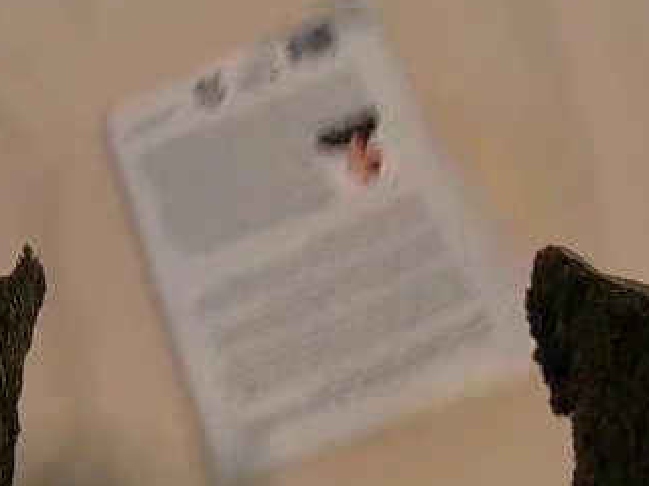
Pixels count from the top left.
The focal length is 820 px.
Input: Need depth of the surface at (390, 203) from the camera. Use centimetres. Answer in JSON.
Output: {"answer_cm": 36.7}
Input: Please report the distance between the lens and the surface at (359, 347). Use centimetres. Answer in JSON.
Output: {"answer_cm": 34.3}
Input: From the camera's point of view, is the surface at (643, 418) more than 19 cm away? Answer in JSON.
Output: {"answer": false}
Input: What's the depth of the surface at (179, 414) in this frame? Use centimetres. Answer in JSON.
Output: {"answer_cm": 34.2}
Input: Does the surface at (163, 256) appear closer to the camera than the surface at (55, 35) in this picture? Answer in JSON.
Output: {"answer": true}
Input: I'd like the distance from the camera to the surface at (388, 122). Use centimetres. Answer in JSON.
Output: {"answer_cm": 38.3}
